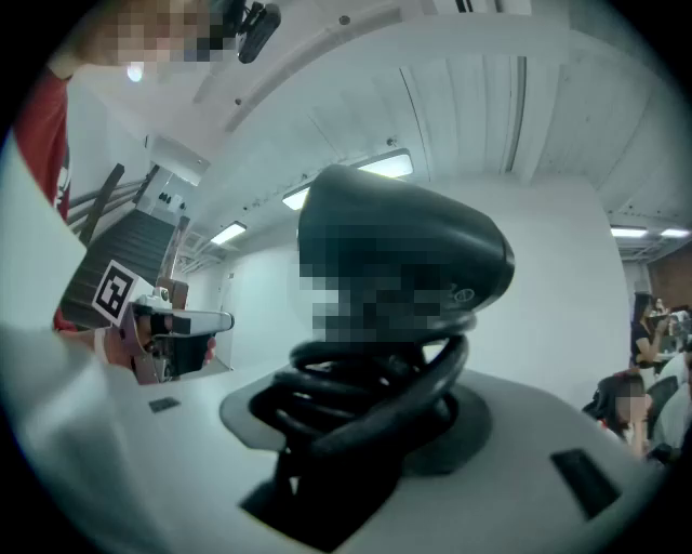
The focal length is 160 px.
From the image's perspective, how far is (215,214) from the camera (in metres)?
2.161

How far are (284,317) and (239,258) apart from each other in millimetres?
2064

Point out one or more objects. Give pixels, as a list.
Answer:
- coiled cord (368, 395)

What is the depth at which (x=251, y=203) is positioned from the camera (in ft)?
6.544

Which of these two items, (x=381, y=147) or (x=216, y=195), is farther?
(x=216, y=195)

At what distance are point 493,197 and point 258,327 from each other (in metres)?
3.089

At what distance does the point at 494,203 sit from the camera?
1.066 m

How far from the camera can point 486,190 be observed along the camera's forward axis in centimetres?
112.4

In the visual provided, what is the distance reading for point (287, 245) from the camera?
2.247 metres

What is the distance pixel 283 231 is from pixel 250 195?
73.7 cm

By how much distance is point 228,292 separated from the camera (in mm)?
2845

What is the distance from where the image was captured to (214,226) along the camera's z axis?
8.375 ft

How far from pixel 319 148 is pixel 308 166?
0.792ft

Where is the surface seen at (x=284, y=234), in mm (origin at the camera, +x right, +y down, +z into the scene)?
(-1002, -653, 2361)

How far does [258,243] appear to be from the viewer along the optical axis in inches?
106.13

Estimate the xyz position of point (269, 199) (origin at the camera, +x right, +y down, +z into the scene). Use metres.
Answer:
(-1.069, -1.028, 1.923)

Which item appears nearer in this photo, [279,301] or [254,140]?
[254,140]

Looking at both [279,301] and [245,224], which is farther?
[245,224]
